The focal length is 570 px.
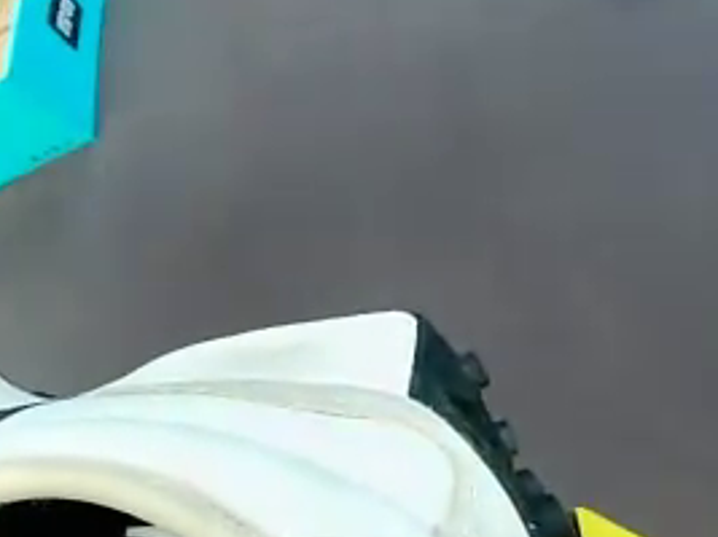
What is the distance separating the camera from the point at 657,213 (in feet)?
1.322

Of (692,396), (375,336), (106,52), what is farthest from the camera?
(106,52)

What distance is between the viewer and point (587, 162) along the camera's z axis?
41.9 cm

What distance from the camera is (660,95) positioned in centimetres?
42.0

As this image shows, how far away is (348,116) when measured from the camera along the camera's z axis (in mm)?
457

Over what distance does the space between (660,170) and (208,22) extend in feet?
1.417

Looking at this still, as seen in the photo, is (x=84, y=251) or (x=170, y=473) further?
(x=84, y=251)

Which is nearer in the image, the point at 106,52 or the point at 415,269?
the point at 415,269

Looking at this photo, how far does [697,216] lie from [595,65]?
0.157 meters

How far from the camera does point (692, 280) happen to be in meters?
0.389

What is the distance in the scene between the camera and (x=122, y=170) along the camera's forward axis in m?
0.483

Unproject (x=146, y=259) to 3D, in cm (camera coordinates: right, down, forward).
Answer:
(-18.3, -0.9, 46.3)

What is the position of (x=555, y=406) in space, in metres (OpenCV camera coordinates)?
(0.141, 0.102, 0.389)

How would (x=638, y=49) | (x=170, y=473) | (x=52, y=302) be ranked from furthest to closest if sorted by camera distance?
(x=52, y=302) > (x=638, y=49) > (x=170, y=473)

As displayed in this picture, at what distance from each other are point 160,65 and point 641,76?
43.9 centimetres

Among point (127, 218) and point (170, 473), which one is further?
point (127, 218)

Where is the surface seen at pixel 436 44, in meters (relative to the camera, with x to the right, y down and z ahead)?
(0.058, -0.192, 0.458)

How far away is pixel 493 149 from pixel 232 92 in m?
0.232

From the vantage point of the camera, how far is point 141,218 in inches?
18.53

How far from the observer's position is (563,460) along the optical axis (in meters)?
0.381

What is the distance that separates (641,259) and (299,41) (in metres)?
0.345

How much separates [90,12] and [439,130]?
0.385 metres

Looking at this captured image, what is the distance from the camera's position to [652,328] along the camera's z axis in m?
0.388
